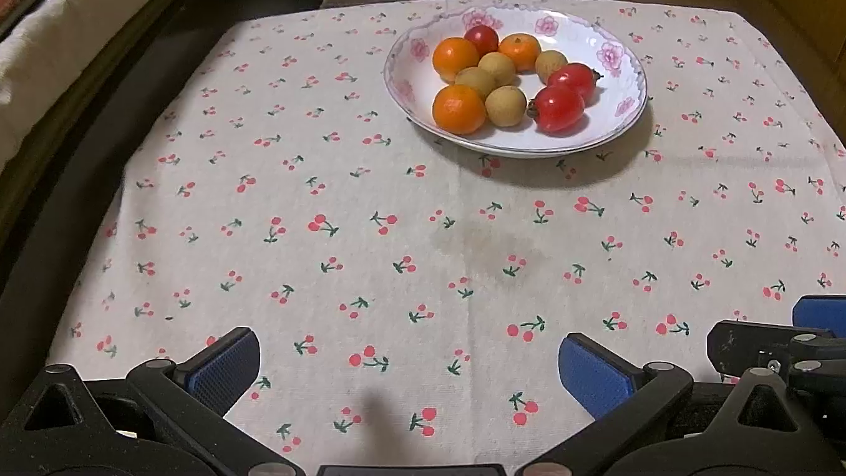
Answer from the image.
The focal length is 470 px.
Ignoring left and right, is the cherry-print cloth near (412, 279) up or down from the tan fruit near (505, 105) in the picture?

down

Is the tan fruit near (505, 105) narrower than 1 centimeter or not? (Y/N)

N

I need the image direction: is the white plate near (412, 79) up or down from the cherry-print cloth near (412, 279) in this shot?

up

